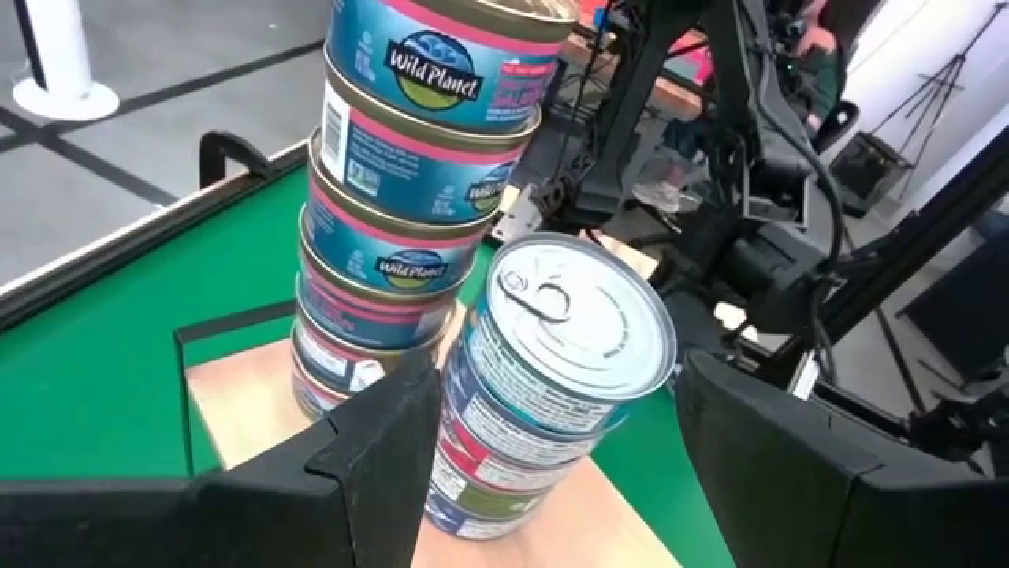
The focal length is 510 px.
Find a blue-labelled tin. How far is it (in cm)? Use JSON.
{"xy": [453, 57], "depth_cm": 15.6}
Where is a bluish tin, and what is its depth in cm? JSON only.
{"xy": [380, 321], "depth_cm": 23.6}
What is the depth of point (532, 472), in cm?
23.4
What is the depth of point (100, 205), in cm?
158.1
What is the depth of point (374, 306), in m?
0.229
